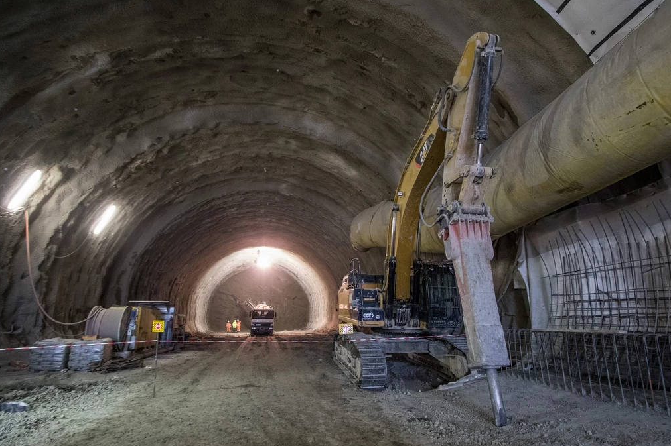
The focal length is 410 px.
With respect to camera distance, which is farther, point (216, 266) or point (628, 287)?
point (216, 266)

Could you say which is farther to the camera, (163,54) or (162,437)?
(163,54)

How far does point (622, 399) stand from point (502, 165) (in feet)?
10.2

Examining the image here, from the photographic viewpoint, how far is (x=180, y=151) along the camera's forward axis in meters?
10.6

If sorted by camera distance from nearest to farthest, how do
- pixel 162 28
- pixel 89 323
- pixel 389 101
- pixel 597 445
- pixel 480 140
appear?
pixel 597 445 < pixel 480 140 < pixel 162 28 < pixel 389 101 < pixel 89 323

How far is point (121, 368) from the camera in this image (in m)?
8.73

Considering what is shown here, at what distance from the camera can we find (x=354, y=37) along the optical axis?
6984 millimetres

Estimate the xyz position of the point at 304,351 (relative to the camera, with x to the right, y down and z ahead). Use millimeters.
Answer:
(-935, 3867, 12360)

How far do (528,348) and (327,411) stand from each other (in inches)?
144

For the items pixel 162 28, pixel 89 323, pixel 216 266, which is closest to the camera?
pixel 162 28

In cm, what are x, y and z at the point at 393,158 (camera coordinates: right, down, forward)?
(141, -156, 996)

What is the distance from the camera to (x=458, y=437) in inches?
160

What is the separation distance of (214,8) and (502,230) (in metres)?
5.59

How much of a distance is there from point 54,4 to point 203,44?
2.22 metres

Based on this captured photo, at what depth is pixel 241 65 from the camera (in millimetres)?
7997

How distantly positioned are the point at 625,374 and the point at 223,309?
27559 millimetres

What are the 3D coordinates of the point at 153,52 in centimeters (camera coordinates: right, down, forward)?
(-311, -293, 706)

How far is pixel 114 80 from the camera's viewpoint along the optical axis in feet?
24.1

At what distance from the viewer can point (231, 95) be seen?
9.04m

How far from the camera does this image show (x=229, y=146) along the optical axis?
1118cm

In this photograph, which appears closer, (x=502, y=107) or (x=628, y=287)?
(x=628, y=287)

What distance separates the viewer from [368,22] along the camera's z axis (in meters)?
6.55

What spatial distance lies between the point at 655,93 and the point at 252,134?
885cm
